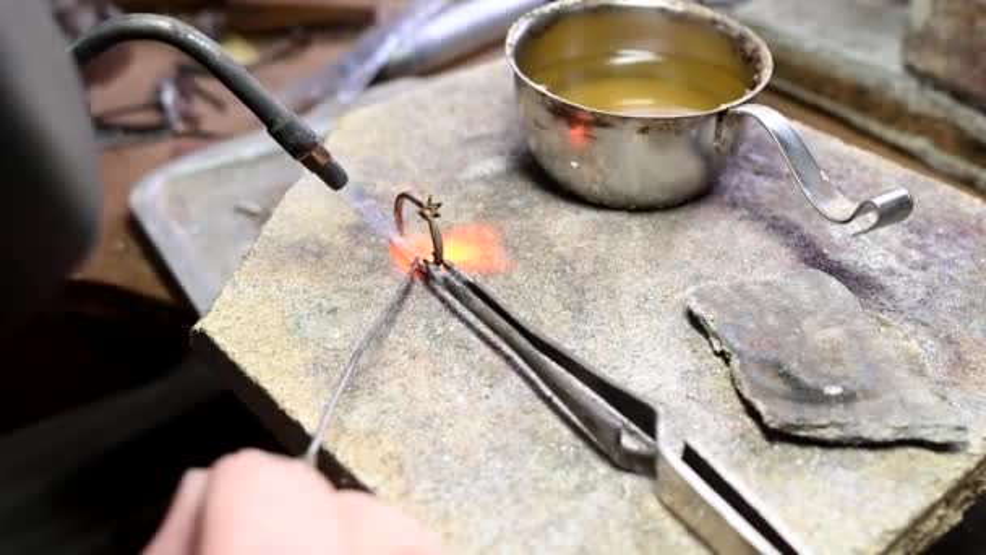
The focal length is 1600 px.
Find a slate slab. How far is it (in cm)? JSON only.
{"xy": [823, 361], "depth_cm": 39.7}
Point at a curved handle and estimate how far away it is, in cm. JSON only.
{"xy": [821, 184], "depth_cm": 43.6}
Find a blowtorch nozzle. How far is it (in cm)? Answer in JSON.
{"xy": [227, 75], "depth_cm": 42.1}
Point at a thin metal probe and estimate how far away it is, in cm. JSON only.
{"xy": [355, 362], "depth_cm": 40.5}
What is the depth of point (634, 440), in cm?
37.8
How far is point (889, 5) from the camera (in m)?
0.644
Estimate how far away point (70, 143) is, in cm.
29.6
